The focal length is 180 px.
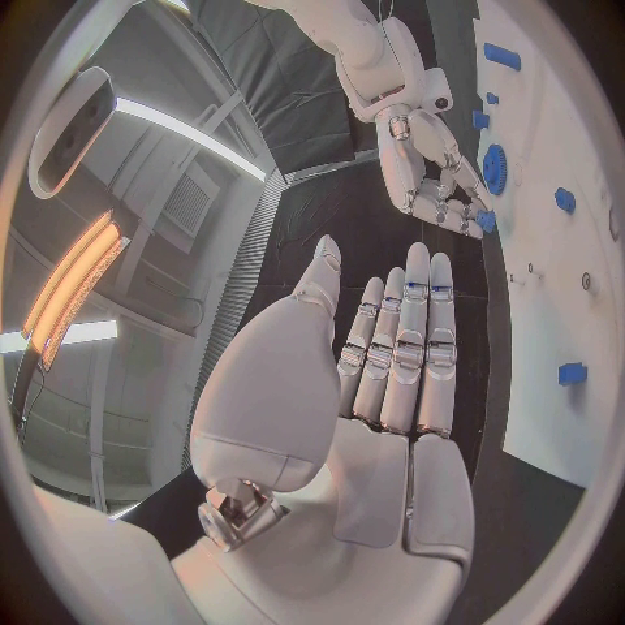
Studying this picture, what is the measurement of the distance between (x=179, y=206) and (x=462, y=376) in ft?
8.590

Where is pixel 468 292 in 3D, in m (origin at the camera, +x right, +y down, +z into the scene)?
(0.631, -0.079, 0.556)

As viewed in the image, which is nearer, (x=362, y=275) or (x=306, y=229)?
(x=362, y=275)

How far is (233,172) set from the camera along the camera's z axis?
1.964m

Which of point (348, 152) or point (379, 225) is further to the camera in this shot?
point (348, 152)

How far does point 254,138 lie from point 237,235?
128.0 centimetres

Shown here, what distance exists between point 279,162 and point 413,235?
1155 mm

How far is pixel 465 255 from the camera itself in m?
0.581

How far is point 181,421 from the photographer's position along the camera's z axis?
138.1cm

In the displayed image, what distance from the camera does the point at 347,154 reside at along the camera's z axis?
1.057 meters

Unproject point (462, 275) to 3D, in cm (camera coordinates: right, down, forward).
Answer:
(62.6, -13.8, 57.9)

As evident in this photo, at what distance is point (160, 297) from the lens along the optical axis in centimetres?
143.9

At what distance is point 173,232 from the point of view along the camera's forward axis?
1.517 metres

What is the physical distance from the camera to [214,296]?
1.733 metres

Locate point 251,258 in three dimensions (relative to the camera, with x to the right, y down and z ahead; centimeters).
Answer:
(-57.3, -41.9, 149.7)

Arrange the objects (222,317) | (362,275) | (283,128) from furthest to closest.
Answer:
(222,317) → (283,128) → (362,275)

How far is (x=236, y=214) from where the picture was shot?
1951mm

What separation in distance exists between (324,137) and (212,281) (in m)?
1.613

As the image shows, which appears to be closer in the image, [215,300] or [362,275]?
[362,275]

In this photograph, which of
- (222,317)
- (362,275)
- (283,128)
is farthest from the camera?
(222,317)

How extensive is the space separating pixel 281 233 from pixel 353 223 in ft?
1.912

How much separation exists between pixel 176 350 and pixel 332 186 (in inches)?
75.65

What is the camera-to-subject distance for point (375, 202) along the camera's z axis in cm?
88.2
